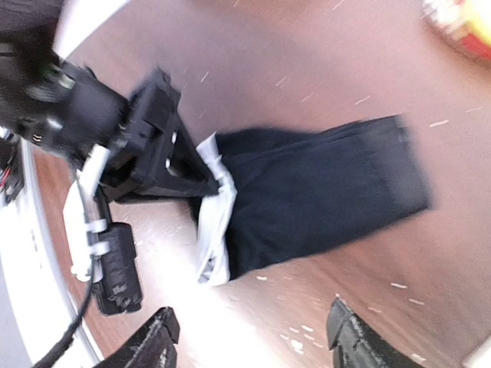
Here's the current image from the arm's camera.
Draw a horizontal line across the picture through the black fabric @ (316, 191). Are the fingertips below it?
Yes

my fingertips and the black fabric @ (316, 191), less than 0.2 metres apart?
Yes

